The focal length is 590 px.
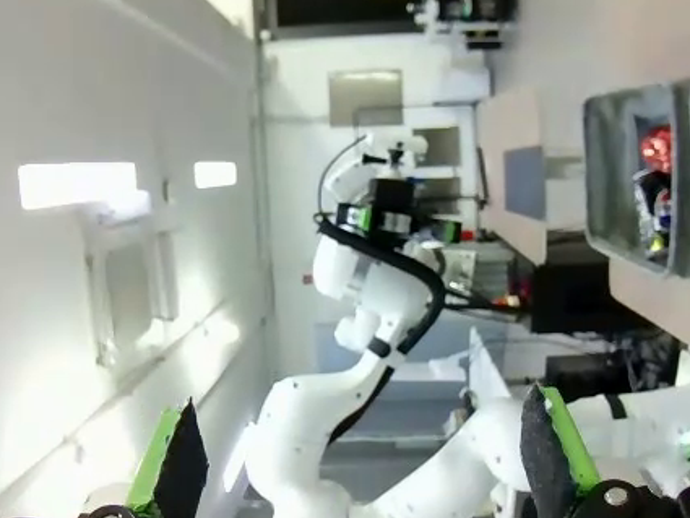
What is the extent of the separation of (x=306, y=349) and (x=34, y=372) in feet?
14.924

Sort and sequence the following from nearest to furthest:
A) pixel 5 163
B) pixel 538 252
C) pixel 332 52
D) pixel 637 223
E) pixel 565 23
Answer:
pixel 637 223, pixel 538 252, pixel 5 163, pixel 565 23, pixel 332 52

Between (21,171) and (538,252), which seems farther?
(21,171)

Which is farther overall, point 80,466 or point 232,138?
point 232,138

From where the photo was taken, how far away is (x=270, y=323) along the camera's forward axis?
6582mm

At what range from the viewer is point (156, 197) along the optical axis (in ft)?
11.776

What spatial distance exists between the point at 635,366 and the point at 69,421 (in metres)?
2.638

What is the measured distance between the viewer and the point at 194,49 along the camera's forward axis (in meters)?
4.348

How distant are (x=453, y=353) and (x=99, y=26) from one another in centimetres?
257.9

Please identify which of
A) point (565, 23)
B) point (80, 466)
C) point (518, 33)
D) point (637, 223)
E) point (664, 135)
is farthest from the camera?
point (518, 33)

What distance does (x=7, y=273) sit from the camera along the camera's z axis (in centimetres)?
204.5

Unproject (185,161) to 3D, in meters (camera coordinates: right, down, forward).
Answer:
(-1.146, -0.703, 4.172)

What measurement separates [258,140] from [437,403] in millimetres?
3356

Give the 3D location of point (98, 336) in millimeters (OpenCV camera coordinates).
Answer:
(-1198, 381, 2722)

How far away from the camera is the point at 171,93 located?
12.938ft

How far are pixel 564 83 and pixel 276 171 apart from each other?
3625 millimetres

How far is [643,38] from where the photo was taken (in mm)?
744

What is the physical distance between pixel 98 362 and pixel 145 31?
209.6cm

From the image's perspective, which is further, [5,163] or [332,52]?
[332,52]

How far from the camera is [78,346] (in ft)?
8.304

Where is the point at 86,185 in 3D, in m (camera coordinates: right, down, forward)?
(-1.266, -0.359, 2.735)

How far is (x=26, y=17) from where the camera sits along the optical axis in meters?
2.177

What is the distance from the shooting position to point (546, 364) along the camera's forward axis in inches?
111.04
